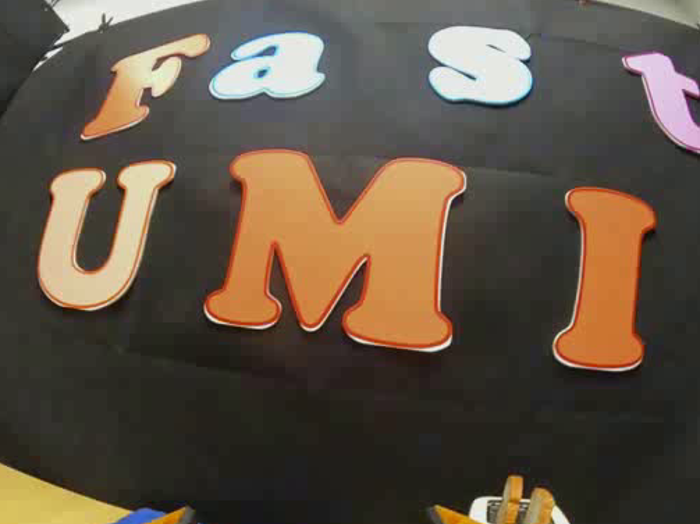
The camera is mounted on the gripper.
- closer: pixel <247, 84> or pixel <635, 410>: Pixel <635, 410>.
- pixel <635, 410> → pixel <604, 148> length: 46.4 centimeters.
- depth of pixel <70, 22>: 103.1 centimeters.
